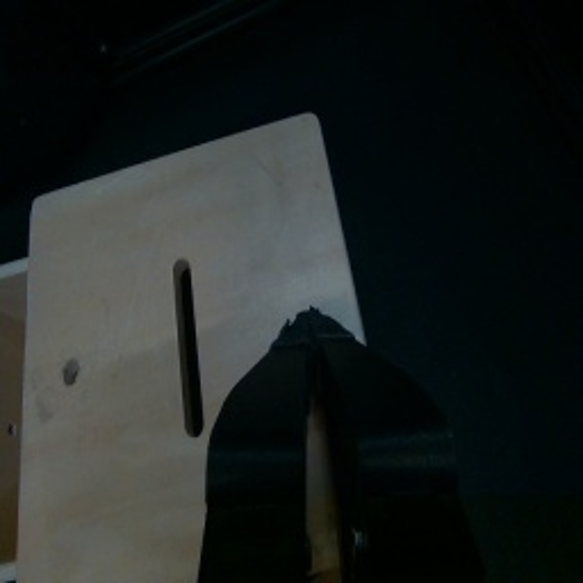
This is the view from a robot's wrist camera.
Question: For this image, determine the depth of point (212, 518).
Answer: Approx. 2.8 in

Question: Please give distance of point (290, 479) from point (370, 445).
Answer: Approx. 0.7 in

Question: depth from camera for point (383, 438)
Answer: Approx. 2.9 in

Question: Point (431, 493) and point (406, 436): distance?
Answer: Approx. 0.4 in

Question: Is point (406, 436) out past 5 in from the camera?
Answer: No

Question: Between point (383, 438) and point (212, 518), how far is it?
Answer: Approx. 1.4 in

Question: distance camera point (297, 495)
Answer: Approx. 2.8 in

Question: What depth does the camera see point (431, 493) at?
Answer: Approx. 2.8 in

